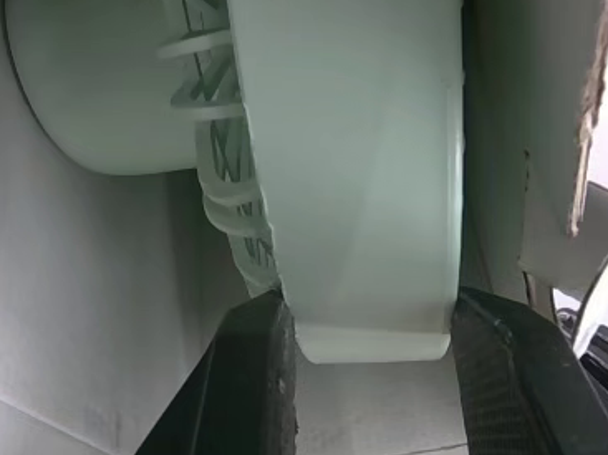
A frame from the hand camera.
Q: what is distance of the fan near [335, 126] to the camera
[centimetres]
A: 7.6 cm
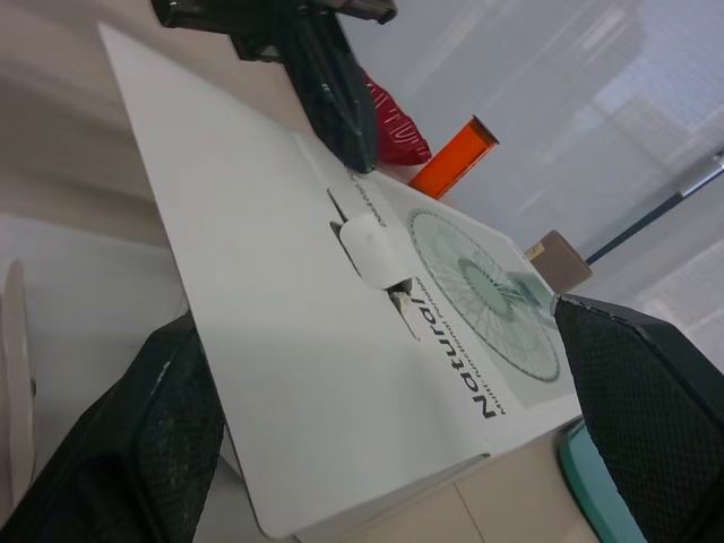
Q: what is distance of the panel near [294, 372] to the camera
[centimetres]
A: 8.4 cm
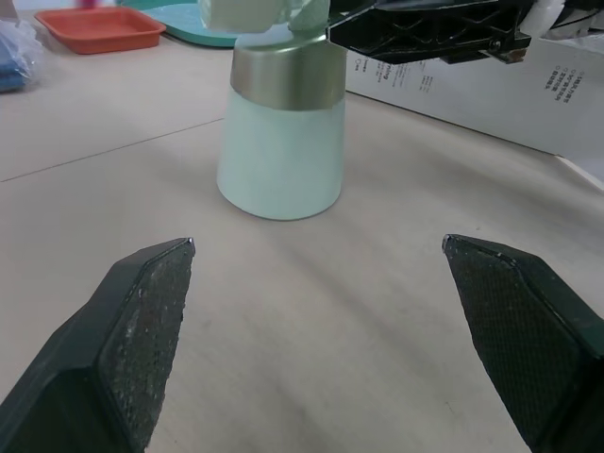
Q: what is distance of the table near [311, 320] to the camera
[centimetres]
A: 17.0 cm
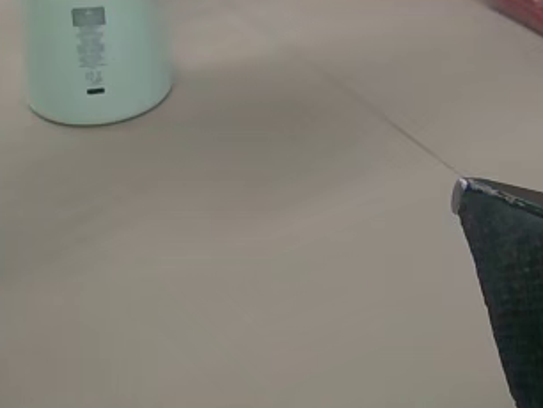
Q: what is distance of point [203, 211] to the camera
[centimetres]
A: 29.2 cm
